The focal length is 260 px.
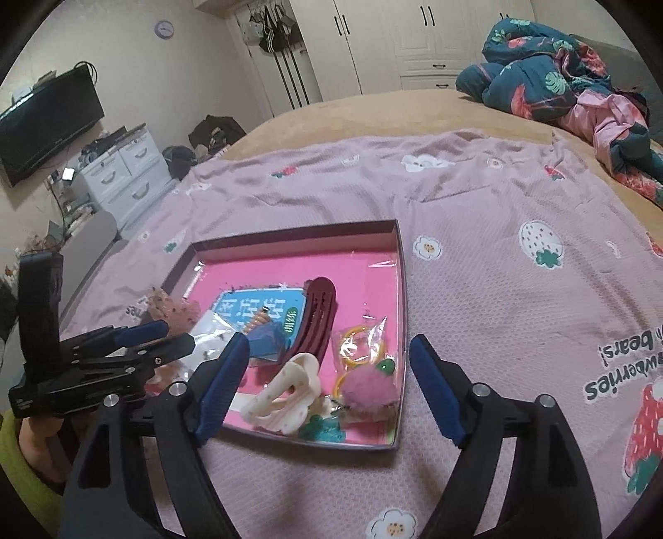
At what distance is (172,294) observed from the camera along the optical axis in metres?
0.310

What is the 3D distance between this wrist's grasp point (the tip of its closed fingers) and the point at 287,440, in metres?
0.081

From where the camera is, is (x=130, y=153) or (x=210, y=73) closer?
(x=130, y=153)

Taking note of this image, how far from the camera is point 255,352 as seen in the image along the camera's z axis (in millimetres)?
196

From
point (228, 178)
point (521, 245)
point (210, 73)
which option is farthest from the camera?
point (210, 73)

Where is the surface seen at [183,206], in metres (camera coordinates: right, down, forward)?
(-0.369, -0.167, 0.553)

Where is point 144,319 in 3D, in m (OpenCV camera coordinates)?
(-0.238, 0.060, 0.261)

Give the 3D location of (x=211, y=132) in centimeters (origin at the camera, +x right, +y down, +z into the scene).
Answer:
(-102.9, -122.6, 181.6)

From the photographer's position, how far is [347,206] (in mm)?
356

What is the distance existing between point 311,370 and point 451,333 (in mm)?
122

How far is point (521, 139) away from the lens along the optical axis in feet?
1.510

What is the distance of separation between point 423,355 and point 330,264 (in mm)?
209

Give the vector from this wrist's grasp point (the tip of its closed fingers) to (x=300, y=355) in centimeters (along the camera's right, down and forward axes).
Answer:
(-2.2, 2.3, 4.7)

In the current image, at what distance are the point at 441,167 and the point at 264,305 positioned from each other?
0.356 m

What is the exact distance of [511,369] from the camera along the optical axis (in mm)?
155

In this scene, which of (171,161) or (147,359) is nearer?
(147,359)

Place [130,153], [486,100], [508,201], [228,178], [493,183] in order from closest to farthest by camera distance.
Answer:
[508,201]
[493,183]
[228,178]
[486,100]
[130,153]

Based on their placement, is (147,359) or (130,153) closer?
(147,359)

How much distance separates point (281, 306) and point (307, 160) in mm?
386

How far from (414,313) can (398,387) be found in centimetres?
8.8

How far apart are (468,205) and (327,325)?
0.243 metres

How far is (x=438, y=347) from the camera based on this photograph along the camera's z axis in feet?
0.637

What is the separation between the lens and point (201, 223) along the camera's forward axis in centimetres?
44.5

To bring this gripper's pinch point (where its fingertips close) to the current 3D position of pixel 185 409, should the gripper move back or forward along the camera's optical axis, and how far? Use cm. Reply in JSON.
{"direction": "back", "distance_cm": 6.4}

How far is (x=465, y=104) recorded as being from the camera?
2.639 ft

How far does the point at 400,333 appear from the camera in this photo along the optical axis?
0.202 meters

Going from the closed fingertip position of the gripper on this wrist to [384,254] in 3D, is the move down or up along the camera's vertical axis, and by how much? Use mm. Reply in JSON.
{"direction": "up", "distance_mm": 57}
